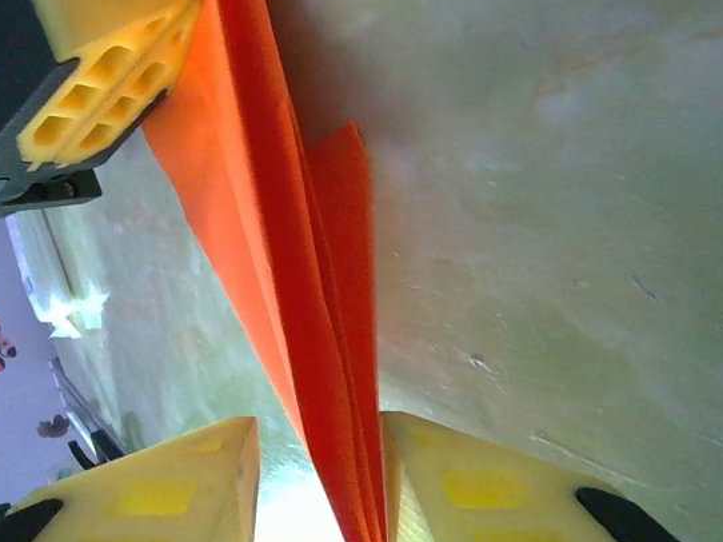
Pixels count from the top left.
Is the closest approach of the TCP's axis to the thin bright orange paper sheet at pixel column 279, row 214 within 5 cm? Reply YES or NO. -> YES
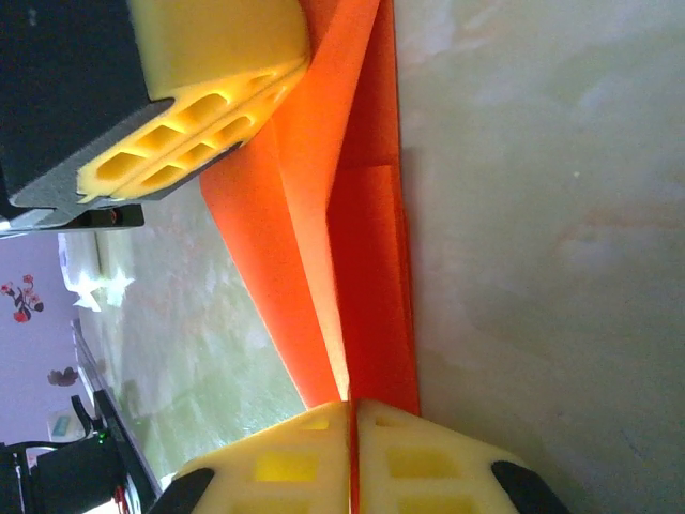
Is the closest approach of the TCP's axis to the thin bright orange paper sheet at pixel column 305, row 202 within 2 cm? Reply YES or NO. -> NO
